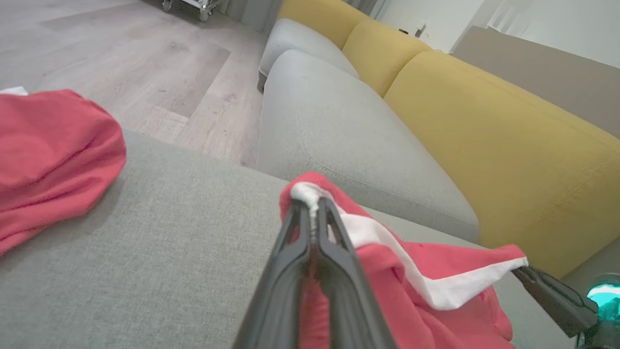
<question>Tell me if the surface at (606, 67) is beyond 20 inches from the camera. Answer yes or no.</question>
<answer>Yes</answer>
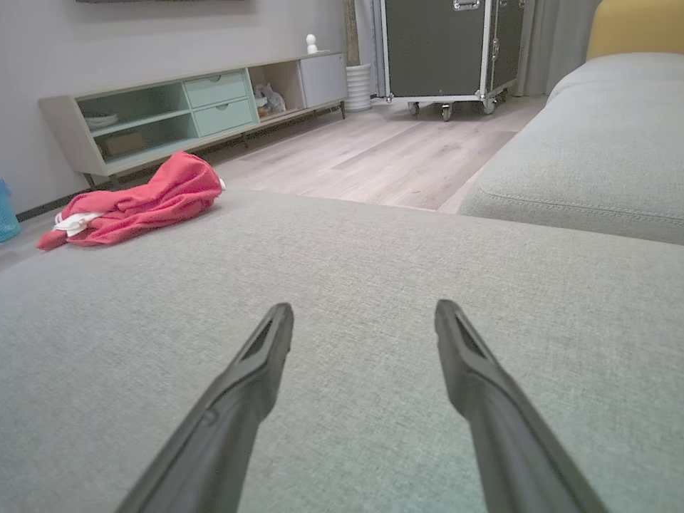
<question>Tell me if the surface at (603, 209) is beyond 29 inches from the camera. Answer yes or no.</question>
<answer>No</answer>
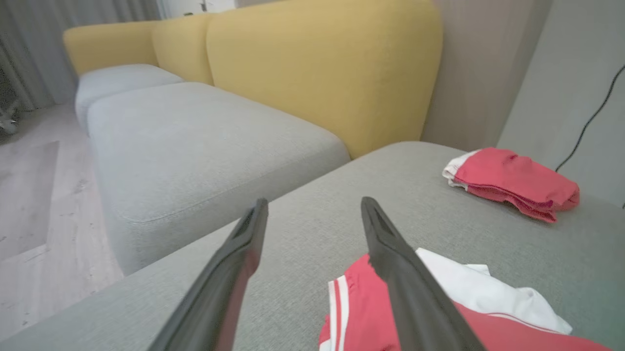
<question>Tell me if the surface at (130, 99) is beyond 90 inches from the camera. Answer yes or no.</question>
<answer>No</answer>
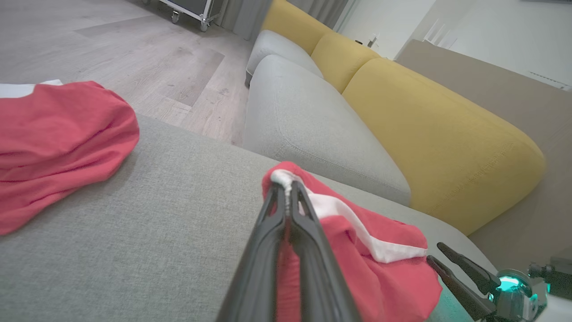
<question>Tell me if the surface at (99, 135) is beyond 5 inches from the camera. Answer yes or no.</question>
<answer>Yes</answer>
